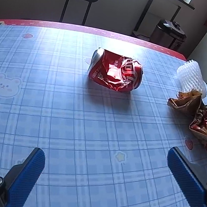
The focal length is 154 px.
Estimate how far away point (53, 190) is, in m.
0.162
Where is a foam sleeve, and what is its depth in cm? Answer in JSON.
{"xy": [191, 77], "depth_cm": 35.2}
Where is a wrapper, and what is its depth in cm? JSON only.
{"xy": [203, 121], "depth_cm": 28.0}
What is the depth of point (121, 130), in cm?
24.7
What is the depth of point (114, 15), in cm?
115.1
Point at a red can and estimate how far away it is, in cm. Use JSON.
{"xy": [116, 70], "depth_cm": 29.2}
